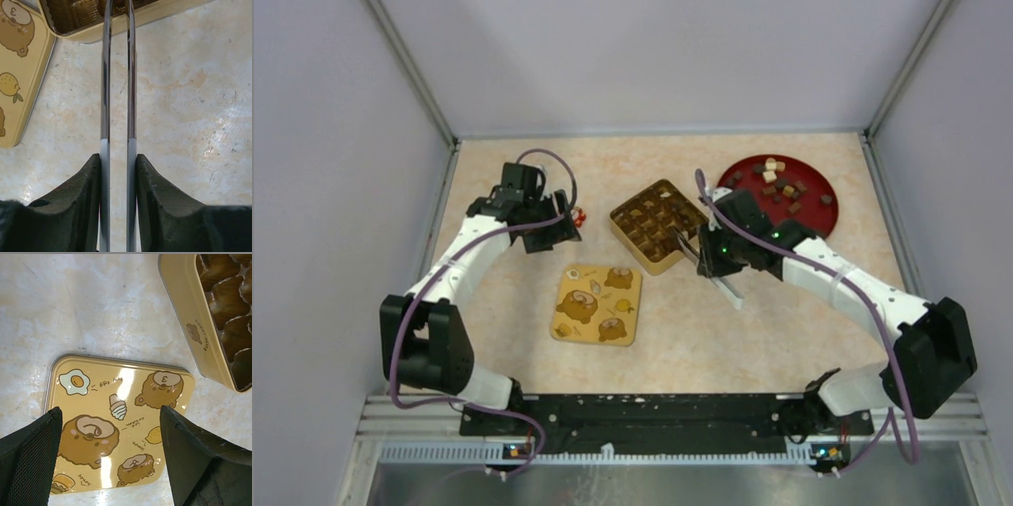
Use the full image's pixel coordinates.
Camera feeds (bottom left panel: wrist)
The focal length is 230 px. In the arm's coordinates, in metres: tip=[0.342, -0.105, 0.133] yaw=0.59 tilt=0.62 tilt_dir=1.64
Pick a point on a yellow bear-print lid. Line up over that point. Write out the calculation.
Yellow bear-print lid: pixel (116, 376)
Where the gripper would land: (77, 369)
Offset right in the image ≈ 0.044 m
Offset up in the image ≈ -0.013 m
Image right, in the arm's axes = (cos(yaw), sin(yaw)) = (cos(0.59), sin(0.59)) = (0.831, 0.556)
Image up, in the arm's axes = (-sin(yaw), cos(yaw)) = (-0.556, 0.831)
Move = offset right × image right + offset up × image up = 0.044 × (0.831, 0.556) + (-0.013) × (-0.556, 0.831) = (0.044, 0.014) m
New position = tip + move = (0.342, -0.105) + (0.044, 0.014) = (0.386, -0.091) m
Length of the move = √(0.044² + 0.014²) = 0.046 m
Lined up to begin with (within 0.02 m)? 0.046 ≥ 0.02, so no
